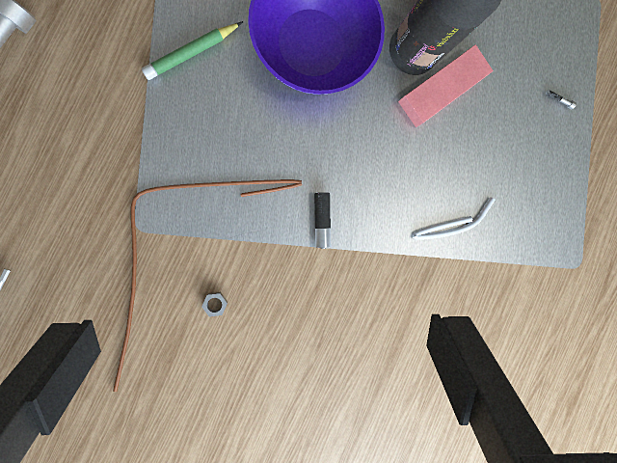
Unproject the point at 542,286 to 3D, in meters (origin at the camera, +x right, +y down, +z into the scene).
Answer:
(0.239, 0.057, 0.412)

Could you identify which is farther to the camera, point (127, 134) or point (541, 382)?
point (541, 382)

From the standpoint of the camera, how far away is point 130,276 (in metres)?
0.353

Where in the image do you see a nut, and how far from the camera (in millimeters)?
(209, 310), 356 millimeters

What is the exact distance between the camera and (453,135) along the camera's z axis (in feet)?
1.301

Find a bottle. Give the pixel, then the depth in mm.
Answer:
(436, 31), 315 mm

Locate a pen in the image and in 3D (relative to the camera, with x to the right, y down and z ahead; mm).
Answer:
(187, 51), at (-105, -156, 350)

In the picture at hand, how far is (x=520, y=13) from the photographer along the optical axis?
0.408m

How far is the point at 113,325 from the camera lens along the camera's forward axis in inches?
13.81

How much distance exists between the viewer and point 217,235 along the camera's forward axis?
363 mm

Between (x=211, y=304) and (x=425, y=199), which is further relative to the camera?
(x=425, y=199)

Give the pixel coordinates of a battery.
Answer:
(322, 220)

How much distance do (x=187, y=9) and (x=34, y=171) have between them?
0.194m

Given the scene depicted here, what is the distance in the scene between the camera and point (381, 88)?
386 mm

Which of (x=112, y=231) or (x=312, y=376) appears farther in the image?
(x=312, y=376)

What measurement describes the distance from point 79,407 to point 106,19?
33.7cm

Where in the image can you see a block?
(445, 86)

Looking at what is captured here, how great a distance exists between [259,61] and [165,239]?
183 mm

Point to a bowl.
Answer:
(317,40)

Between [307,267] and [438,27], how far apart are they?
0.226 meters

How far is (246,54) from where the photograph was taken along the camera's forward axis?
367mm

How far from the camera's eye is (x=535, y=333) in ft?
1.346

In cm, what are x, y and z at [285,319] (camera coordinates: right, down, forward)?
(-2.1, 8.2, 37.3)
